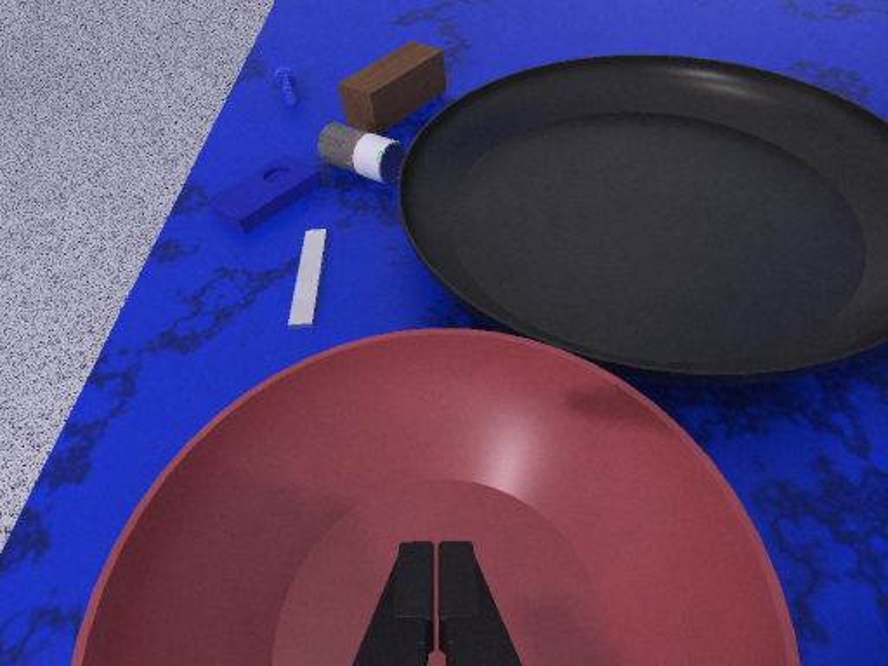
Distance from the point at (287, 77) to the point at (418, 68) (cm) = 11.4 centimeters
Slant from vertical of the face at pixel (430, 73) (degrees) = 0 deg
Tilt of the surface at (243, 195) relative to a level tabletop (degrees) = 0 deg
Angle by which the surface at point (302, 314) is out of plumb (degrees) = 88 deg
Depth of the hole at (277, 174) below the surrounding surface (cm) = 0.3 centimeters
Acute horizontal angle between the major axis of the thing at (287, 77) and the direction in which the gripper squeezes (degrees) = 74 deg
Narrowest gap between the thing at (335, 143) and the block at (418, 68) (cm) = 2.5 centimeters
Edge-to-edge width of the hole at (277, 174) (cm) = 1.7 centimeters
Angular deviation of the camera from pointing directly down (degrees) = 41 deg
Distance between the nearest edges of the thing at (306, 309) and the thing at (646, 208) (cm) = 5.0 centimeters
